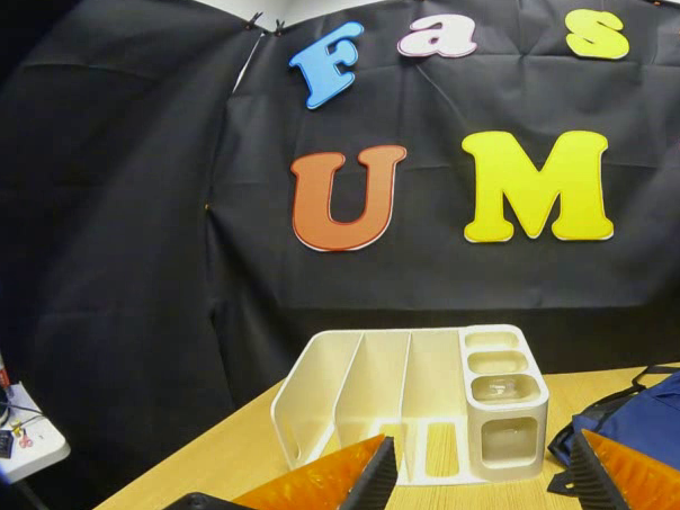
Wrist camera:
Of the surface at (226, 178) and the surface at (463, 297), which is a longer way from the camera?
The surface at (226, 178)

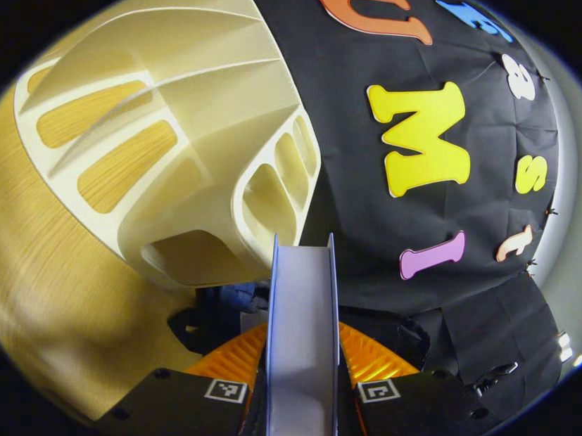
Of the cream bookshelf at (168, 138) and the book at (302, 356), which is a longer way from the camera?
The cream bookshelf

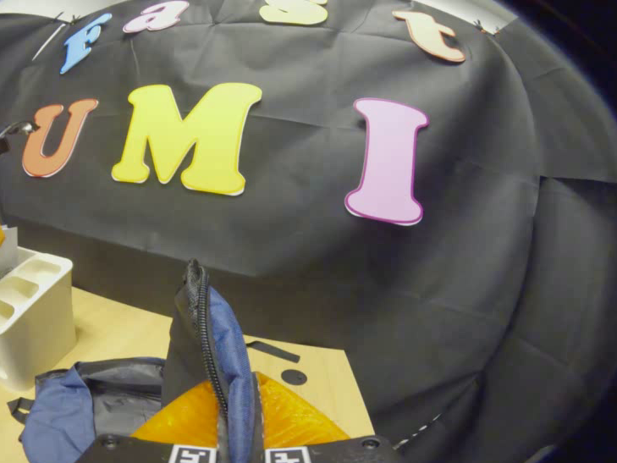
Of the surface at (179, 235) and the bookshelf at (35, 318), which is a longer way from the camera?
The surface at (179, 235)

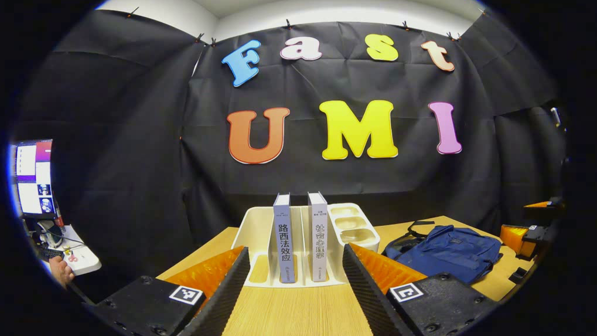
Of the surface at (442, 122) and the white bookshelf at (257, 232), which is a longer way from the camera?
The surface at (442, 122)

